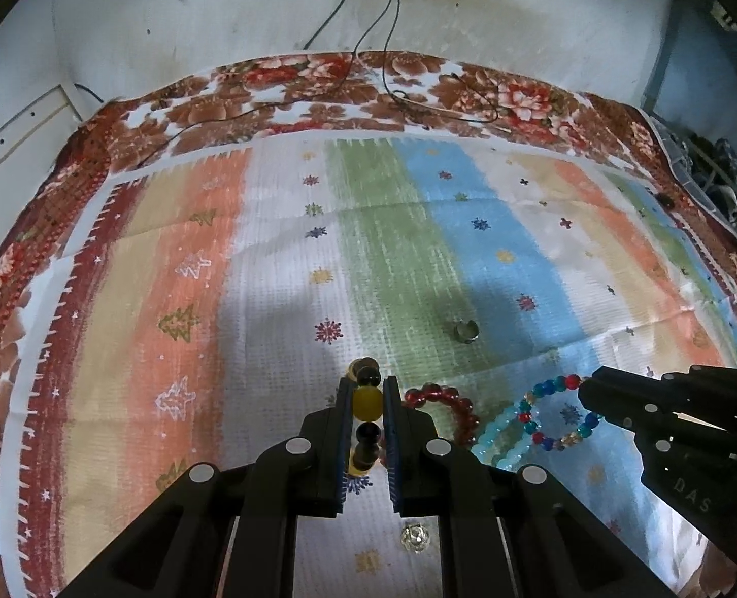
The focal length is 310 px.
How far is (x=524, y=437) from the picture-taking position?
0.203m

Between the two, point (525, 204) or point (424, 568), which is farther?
point (525, 204)

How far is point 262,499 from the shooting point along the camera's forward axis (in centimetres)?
5.3

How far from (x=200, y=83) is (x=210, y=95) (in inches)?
4.66

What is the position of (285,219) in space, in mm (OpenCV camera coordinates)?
(-93, -89, 332)

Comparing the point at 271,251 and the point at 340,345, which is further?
the point at 271,251

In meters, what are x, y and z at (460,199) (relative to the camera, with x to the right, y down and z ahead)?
(0.119, -0.131, 0.380)

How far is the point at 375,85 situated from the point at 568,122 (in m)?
0.563

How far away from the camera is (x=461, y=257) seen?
1.023 feet

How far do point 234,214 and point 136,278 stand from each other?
0.449 feet

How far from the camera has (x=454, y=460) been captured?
68mm

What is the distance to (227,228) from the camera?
0.318 metres

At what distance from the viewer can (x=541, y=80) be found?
2.278 feet

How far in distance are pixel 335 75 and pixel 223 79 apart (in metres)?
0.300

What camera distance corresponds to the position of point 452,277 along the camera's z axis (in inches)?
11.60

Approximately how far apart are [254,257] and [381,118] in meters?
0.412

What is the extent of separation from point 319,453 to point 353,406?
0.129ft

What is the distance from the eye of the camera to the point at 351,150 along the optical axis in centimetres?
43.7

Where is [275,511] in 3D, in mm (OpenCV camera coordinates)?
(-19, 43, 50)

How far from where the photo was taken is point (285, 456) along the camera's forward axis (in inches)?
2.72

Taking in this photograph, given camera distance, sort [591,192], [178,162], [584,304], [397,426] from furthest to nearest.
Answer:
[591,192] > [178,162] > [584,304] > [397,426]

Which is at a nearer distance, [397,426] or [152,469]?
[397,426]

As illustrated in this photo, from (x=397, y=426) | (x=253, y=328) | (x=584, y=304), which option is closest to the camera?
(x=397, y=426)
